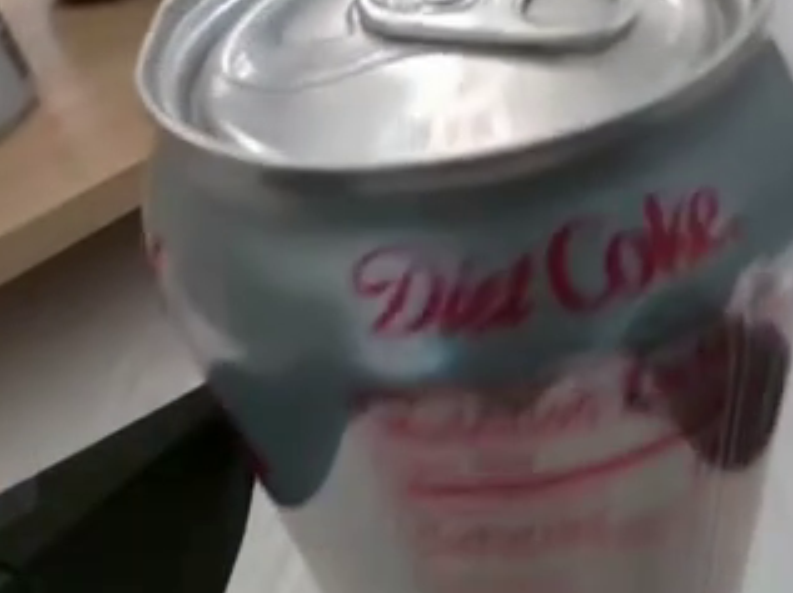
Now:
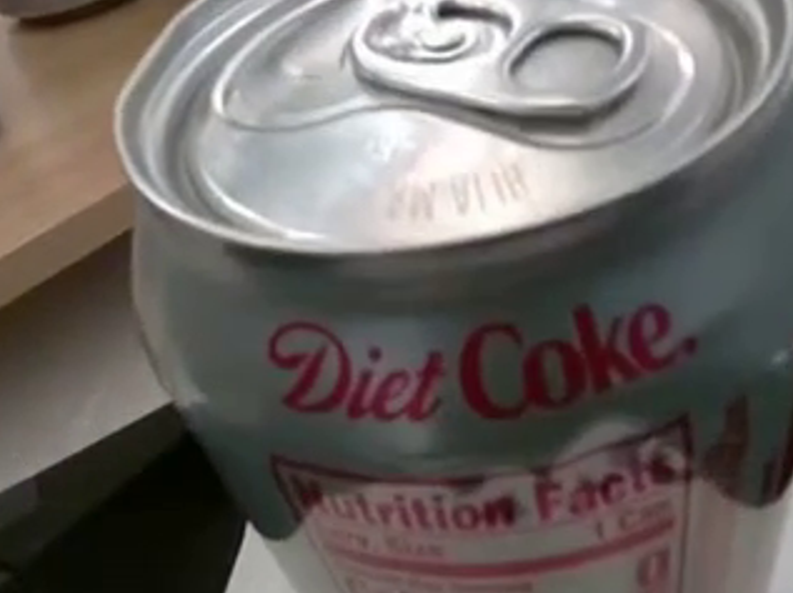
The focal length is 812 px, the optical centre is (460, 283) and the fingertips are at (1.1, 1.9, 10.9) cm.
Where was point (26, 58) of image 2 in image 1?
[64, 32]
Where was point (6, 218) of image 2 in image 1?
[42, 180]
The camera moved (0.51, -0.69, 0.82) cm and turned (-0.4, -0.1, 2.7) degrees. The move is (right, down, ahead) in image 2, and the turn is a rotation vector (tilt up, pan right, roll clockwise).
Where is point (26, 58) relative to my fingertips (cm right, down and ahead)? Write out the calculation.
Same point in image 1: (64, 32)
Lens distortion: small
With the camera's turn undone = (64, 32) rotated by (0.4, 0.1, -2.7) degrees = (53, 45)
Parallax in x = 53 - 26 = 27 px
Pixels from centre = 53 - 460 = -407 px
Depth = (focal length × move right - pixels from centre × move ahead) / parallax = (812 × 0.51 - (-407) × 0.82) / 27 = (414.12 - (-333.74)) / 27 = 747.86 / 27 = 27.7 cm
Right of the camera ≈ -15.0 cm
Down from the camera ≈ -7.7 cm
Offset = (right, down, depth) - fingertips = (-15.0, -7.7, 27.7) - (1.1, 1.9, 10.9) = (-16.1, -9.6, 16.8) cm
Between the fingers? no
